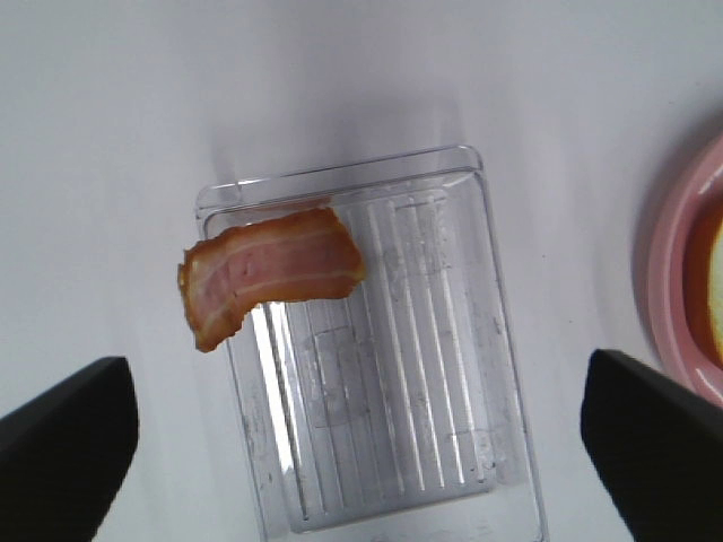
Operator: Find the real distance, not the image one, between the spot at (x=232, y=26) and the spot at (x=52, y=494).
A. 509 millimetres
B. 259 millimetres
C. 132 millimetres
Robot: B.
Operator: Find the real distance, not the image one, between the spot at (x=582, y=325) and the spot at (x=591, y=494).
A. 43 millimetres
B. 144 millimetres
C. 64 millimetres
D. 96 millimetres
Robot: D.
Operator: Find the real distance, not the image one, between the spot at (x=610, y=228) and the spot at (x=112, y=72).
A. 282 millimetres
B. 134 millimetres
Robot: A.
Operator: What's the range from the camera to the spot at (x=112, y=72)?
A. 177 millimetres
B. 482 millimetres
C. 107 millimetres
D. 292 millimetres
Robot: D.
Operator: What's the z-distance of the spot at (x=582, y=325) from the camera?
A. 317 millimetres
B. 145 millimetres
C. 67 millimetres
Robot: A.
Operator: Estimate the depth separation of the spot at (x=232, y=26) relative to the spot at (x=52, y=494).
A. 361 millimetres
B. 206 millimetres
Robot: B.
